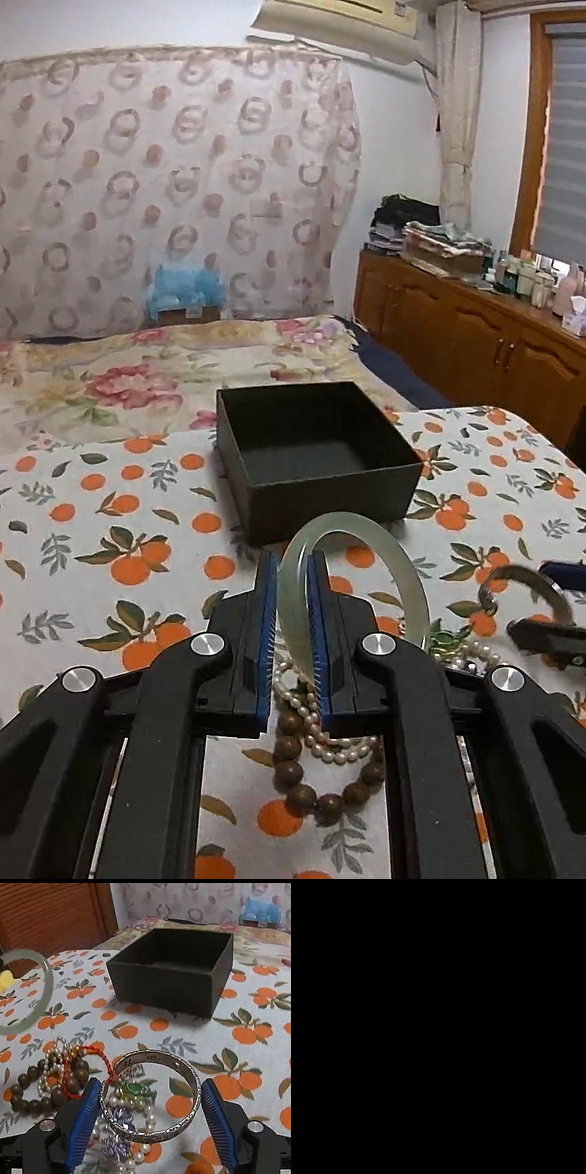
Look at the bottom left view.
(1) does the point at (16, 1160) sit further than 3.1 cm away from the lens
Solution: Yes
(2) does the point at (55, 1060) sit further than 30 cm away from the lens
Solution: No
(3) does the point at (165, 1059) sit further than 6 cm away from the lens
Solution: Yes
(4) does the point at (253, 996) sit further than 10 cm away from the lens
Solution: Yes
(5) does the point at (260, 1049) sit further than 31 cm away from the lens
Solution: No
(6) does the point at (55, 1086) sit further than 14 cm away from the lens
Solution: Yes
